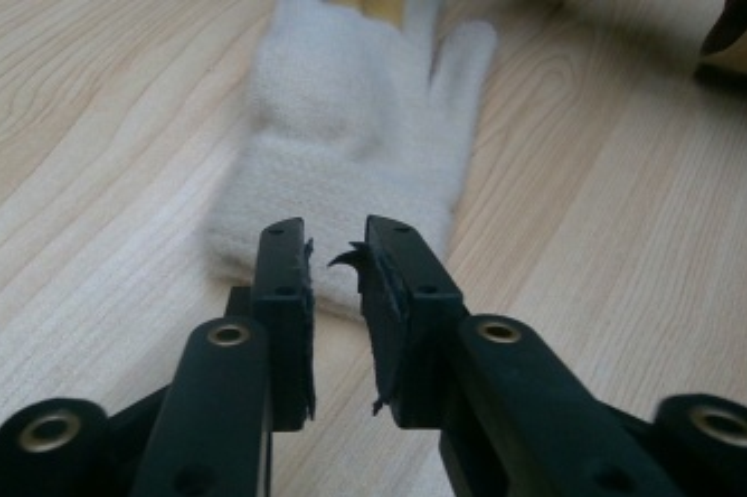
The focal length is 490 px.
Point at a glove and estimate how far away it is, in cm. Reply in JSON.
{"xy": [365, 101], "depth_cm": 17.3}
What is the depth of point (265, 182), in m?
0.165
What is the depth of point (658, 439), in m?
0.060
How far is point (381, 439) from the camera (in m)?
0.142
